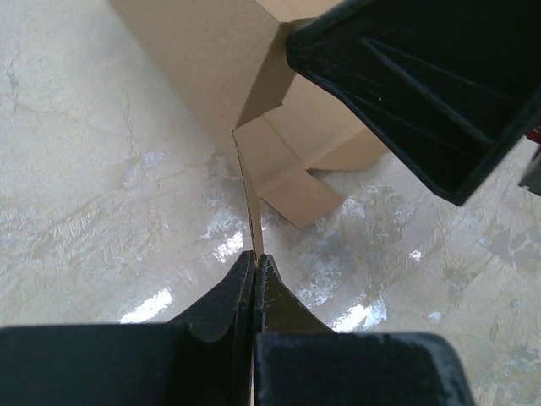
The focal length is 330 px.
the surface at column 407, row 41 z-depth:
8.7 cm
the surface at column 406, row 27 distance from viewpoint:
8.4 cm
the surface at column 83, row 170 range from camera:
25.6 cm
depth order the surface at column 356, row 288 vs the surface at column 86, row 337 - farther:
the surface at column 356, row 288
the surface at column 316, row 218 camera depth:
26.1 cm
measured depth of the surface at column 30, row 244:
24.0 cm
